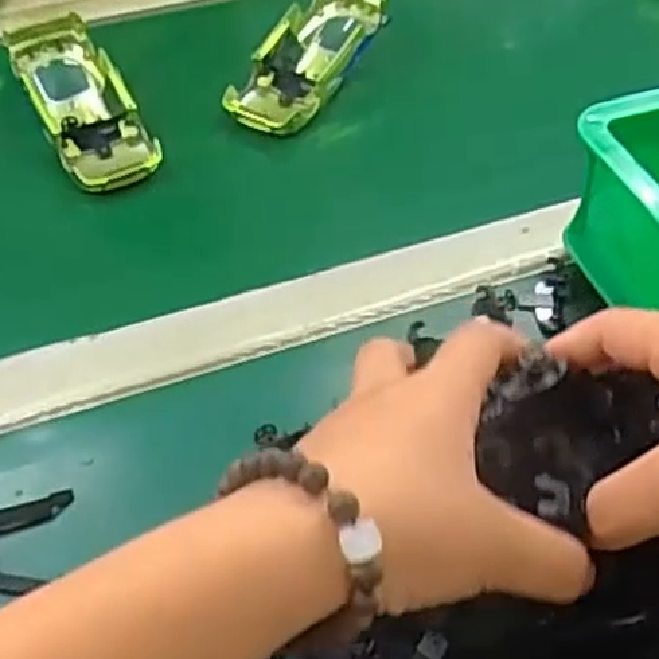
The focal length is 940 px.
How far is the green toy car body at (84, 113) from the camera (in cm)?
56.2
